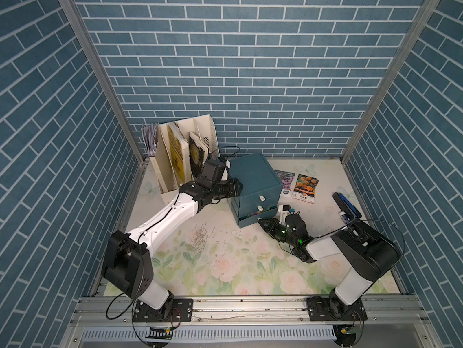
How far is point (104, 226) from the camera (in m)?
0.92
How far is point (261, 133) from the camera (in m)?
1.14
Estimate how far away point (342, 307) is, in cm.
65.0
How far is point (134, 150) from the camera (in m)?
1.19
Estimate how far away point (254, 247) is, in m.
0.91
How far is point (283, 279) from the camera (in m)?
0.82
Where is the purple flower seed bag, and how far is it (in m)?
(287, 177), 1.136 m
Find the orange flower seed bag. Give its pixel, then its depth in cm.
(305, 189), 109.6 cm
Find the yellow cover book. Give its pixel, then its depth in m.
(179, 146), 0.911 m
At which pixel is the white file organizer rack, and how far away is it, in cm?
(183, 145), 92.3 cm
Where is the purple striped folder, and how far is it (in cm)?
(150, 130), 92.7 cm
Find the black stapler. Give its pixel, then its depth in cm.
(339, 200), 102.6 cm
